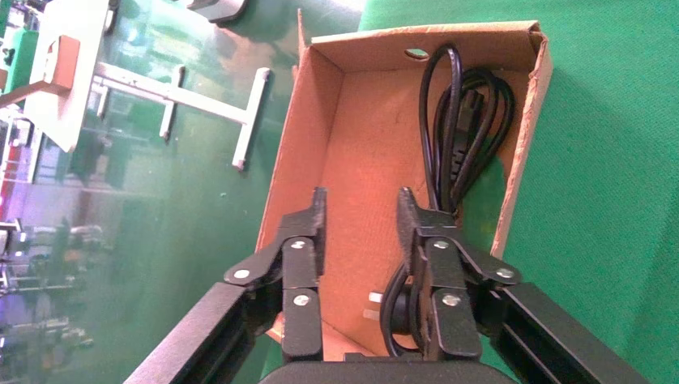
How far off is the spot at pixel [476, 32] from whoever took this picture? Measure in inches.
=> 8.1
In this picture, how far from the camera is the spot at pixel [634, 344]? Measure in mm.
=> 191
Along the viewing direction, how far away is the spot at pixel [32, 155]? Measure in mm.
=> 3133
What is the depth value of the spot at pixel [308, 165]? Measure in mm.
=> 328
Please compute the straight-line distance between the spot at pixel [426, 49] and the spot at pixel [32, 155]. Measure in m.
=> 4.032
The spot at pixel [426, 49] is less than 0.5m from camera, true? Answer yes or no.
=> Yes
